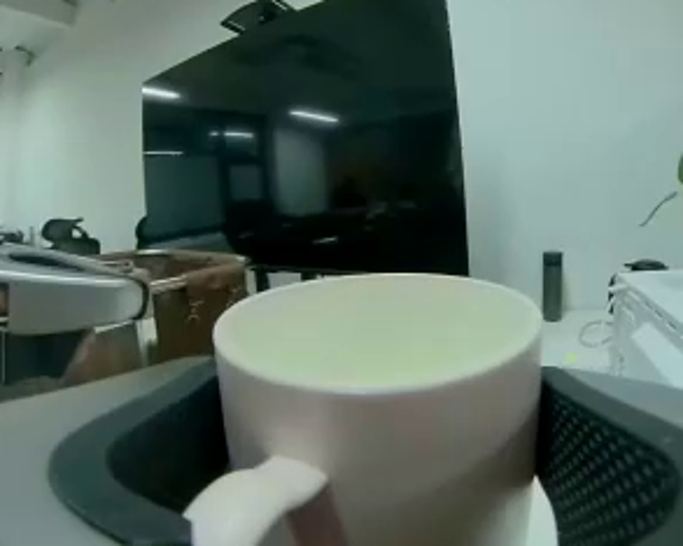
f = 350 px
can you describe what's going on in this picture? a pale mug sits up close in front of the camera, with a dark mesh-sided basket or tray around it. behind it there's a big black screen by a white wall, reflecting some ceiling lights. there's also a brown container off to the left and a dark cylinder standing on the right.
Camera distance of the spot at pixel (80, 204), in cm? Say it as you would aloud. Two hundred thirty-one centimetres
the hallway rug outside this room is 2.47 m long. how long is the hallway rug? 2.47 m
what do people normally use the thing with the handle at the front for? drinking hot drinks like coffee or tea
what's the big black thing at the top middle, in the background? a large screen, like a tv
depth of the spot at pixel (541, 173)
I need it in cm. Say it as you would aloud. One hundred four centimetres
